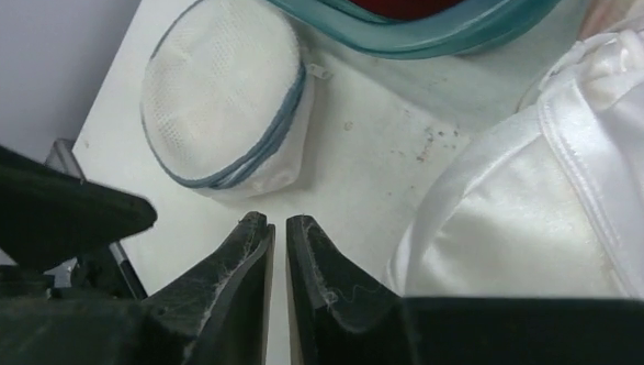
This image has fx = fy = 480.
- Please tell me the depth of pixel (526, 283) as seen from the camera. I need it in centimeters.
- 16.5 centimeters
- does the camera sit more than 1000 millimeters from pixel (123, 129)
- no
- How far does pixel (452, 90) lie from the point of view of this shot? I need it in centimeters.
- 28.7 centimeters
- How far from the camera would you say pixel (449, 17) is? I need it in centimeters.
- 19.9 centimeters
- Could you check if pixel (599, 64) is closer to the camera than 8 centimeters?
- no
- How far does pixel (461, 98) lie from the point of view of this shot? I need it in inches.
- 11.1 inches
